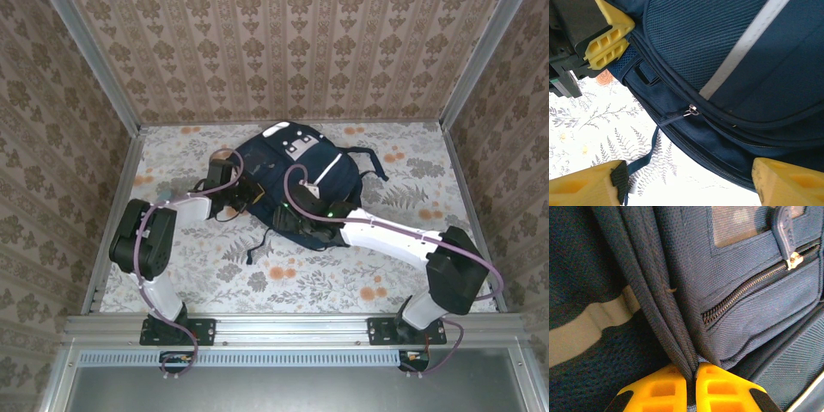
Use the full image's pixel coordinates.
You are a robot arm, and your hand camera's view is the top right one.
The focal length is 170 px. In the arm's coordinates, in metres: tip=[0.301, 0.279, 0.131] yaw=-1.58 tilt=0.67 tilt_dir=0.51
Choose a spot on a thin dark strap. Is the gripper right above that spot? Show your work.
Thin dark strap: at (641, 163)
Spot straight below the gripper: (724, 144)
Offset right in the image ≈ -0.114 m
Offset up in the image ≈ -0.028 m
Image right, in the arm's axes = (cos(yaw), sin(yaw)) = (cos(-1.58), sin(-1.58)) = (-0.009, -1.000)
Image up, in the arm's axes = (-sin(yaw), cos(yaw)) = (1.000, -0.009)
Move = offset right × image right + offset up × image up = -0.114 × (-0.009, -1.000) + (-0.028) × (1.000, -0.009) = (-0.027, 0.114) m
Target = tip + move = (0.301, 0.279) + (-0.027, 0.114) = (0.274, 0.393) m
Distance to move = √((-0.027)² + 0.114²) = 0.117 m
Lined up (within 0.02 m)? 0.117 ≥ 0.02, so no
